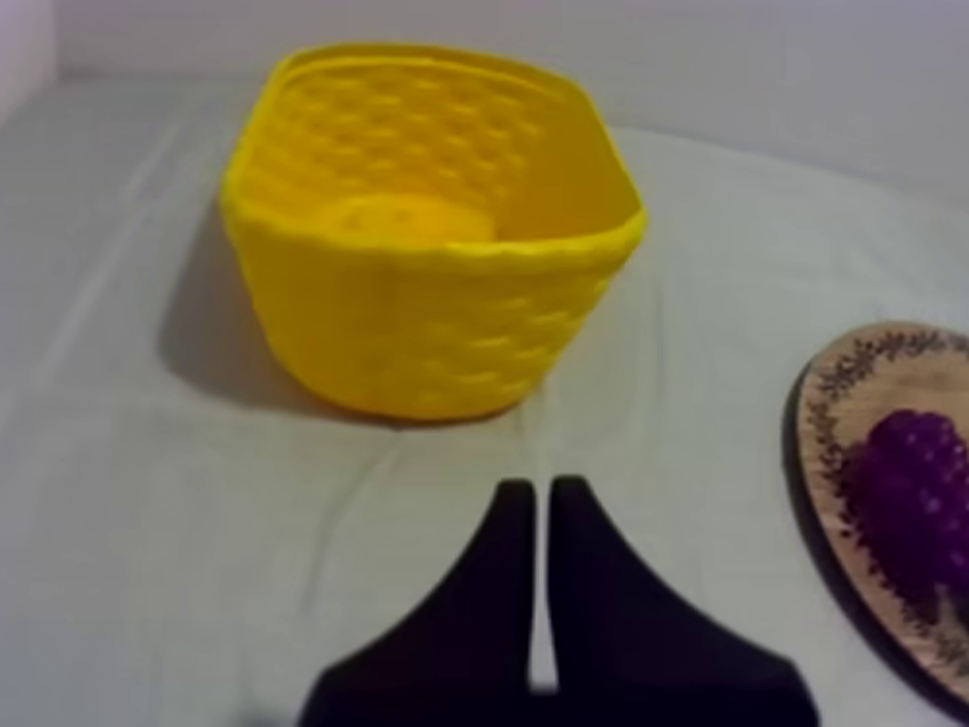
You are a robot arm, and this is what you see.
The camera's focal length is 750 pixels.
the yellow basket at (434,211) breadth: 178 millimetres
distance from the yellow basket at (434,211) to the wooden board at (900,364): 342 millimetres
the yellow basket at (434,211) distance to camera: 504 millimetres
